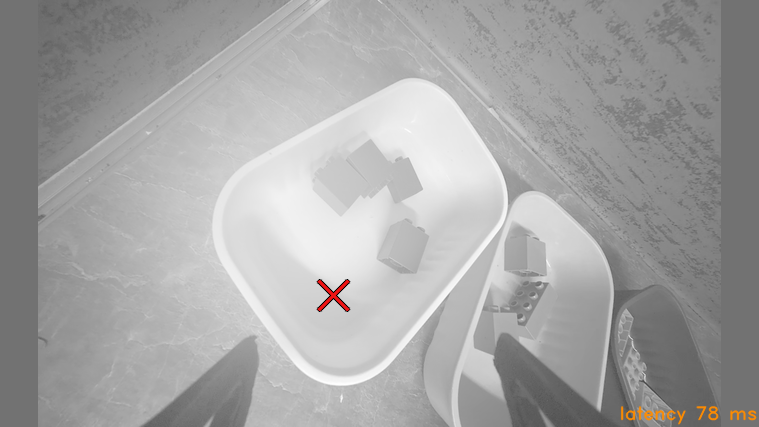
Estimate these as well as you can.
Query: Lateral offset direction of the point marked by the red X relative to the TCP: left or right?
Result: left
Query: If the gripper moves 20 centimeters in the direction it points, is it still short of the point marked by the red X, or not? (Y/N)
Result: N
